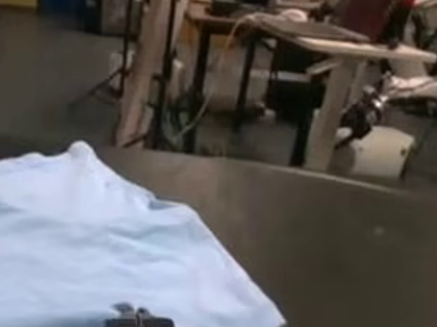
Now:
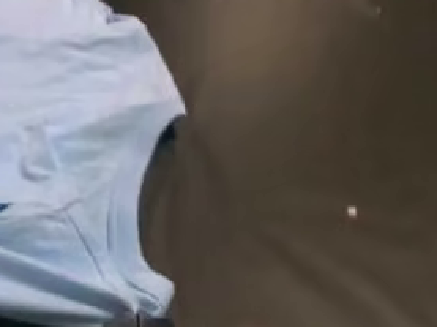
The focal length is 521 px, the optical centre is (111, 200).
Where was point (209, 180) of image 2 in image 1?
out of view
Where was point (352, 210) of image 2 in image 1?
out of view
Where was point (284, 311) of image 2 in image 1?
out of view
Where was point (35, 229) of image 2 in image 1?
out of view
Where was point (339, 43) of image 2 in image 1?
[355, 268]
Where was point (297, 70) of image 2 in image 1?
[319, 307]
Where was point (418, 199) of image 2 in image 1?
out of view
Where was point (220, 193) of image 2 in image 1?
out of view
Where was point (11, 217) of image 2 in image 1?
out of view
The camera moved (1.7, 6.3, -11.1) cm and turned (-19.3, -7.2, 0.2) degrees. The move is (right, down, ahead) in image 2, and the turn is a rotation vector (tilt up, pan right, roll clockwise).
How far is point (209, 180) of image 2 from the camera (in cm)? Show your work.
In image 1: out of view, so can't triangulate
Estimated depth ≈ 32.0 cm
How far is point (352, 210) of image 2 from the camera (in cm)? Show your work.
In image 1: out of view, so can't triangulate
Estimated depth ≈ 30.5 cm
